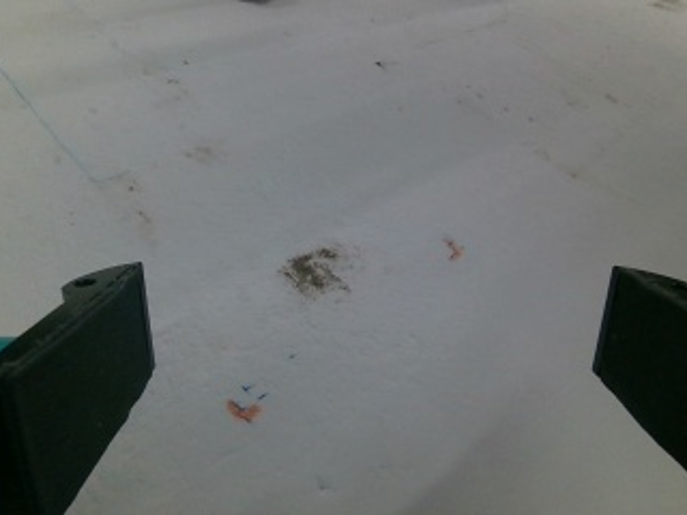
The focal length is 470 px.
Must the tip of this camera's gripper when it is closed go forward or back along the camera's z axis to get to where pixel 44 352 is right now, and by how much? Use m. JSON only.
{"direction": "back", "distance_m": 0.057}

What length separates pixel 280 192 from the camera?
18.1 cm

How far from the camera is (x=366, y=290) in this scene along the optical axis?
15.8 cm

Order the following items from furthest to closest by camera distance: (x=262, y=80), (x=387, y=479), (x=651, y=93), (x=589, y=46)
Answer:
(x=589, y=46) → (x=651, y=93) → (x=262, y=80) → (x=387, y=479)

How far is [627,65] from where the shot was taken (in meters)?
0.338

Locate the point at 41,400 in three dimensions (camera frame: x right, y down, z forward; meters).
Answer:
(-0.037, 0.018, 0.055)

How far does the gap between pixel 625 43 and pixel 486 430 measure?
36.6cm

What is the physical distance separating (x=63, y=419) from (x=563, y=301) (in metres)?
0.164

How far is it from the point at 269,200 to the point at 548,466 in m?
0.126

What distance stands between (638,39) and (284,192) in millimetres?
364

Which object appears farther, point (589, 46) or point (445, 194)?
point (589, 46)

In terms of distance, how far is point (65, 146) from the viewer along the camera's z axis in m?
0.175

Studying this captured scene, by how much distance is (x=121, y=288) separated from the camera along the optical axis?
7.7cm

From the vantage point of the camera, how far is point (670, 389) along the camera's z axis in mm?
80

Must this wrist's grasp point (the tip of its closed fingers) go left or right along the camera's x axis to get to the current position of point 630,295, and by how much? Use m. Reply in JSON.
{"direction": "right", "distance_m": 0.048}

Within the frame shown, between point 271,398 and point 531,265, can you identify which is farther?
point 531,265

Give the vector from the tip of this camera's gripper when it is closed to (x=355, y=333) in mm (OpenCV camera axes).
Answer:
(-2, 18, 34)

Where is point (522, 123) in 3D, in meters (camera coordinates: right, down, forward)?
(0.095, -0.072, 0.252)

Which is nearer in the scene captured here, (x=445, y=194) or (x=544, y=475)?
(x=544, y=475)

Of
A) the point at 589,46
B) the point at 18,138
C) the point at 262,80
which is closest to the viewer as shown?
the point at 18,138

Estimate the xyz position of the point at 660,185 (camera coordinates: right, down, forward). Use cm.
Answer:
(15.9, -3.6, 23.9)

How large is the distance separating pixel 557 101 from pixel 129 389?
27.9 centimetres

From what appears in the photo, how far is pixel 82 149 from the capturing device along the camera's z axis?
17.6 cm

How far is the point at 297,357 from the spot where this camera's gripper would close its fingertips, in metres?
0.039

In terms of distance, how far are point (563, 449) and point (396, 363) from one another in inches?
2.08

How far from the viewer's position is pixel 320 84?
0.239 m

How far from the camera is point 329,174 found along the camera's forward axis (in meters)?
0.194
